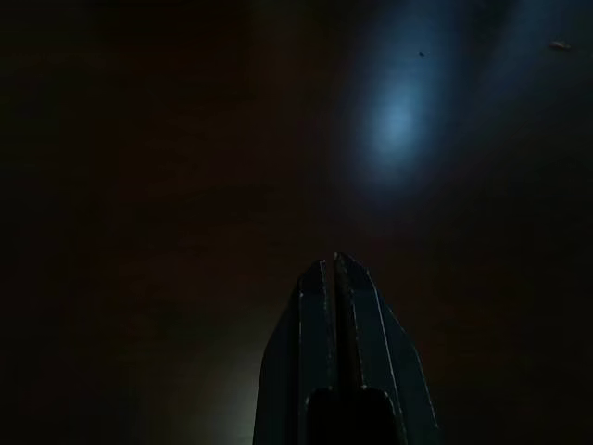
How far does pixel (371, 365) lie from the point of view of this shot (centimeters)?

The camera sees pixel (371, 365) at a depth of 6.7 cm.

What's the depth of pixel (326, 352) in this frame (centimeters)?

Pixel (326, 352) lies at roughly 7.2 cm from the camera.

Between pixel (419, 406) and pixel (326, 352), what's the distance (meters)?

The real-world distance between pixel (419, 406) and pixel (326, 352) is approximately 0.018 m.

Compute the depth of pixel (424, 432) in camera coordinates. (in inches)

From where the picture was taken, pixel (424, 432) is about 2.4 in away.

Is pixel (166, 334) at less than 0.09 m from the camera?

No.

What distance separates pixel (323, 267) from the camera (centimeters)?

The z-distance from the camera to pixel (323, 267) is 9.6 cm.

